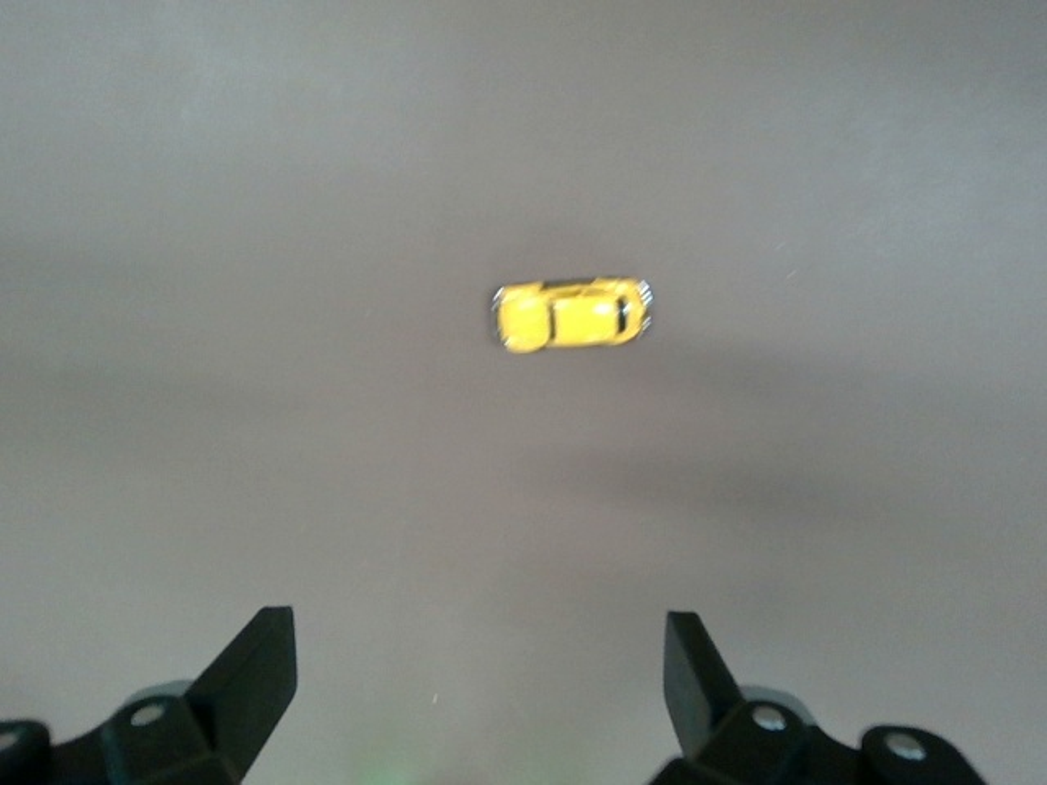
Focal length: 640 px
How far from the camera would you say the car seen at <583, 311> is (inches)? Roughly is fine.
17 in, roughly.

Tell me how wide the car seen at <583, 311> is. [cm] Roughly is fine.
Best guess: 5 cm.

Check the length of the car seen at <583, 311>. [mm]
I'd put the car seen at <583, 311> at 112 mm.

